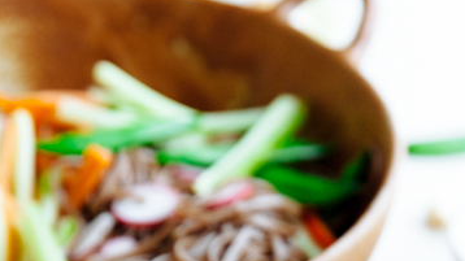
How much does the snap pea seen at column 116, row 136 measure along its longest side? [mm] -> 68
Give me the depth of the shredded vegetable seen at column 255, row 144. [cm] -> 64.5
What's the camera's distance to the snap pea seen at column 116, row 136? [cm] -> 63.5
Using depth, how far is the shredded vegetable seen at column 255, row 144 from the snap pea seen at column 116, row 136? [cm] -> 6.1
